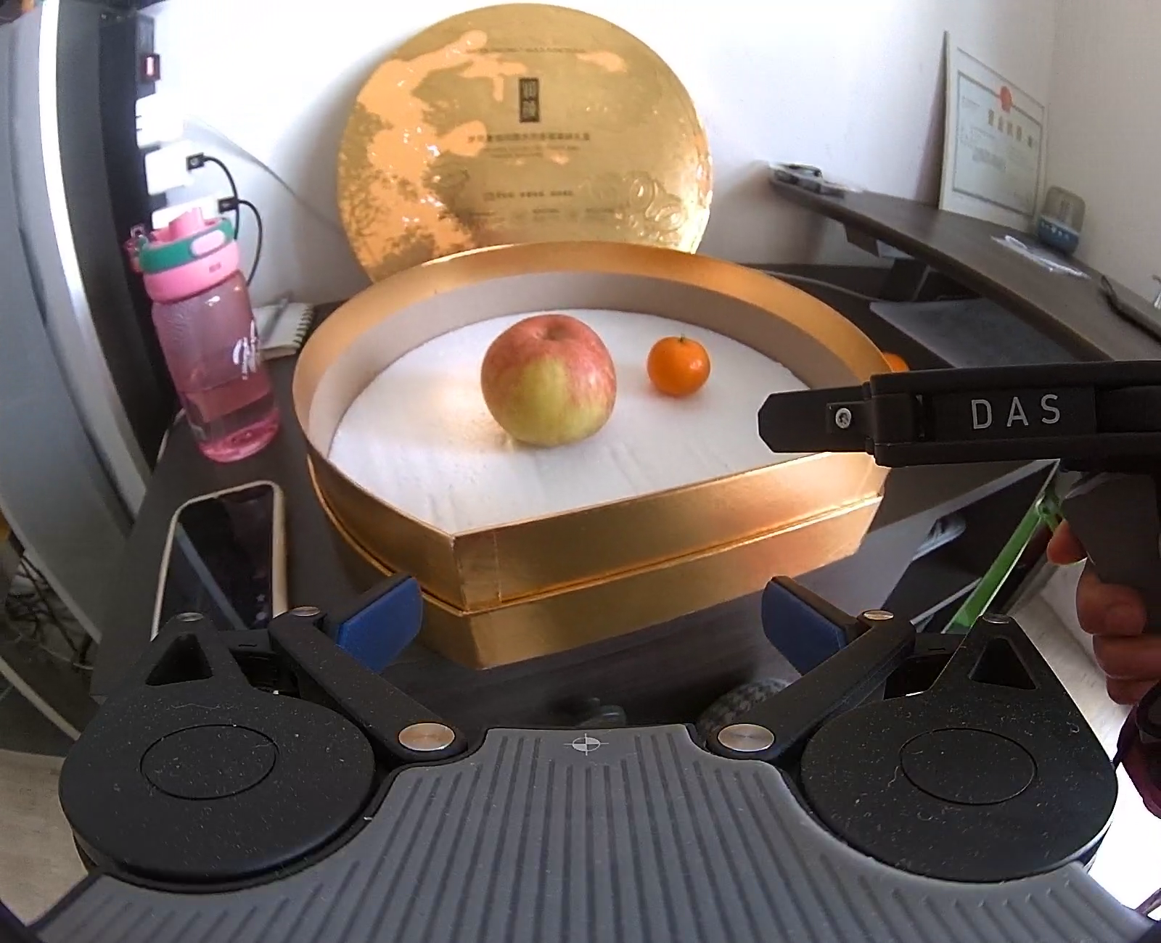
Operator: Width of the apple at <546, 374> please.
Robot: Approx. 7.6 cm
